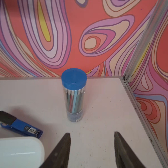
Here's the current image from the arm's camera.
Operator check: the stapler @ 18,125 left or right of TCP?
Left
After going 20 cm forward, am I still short of the stapler @ 18,125? Reply YES or NO.
NO
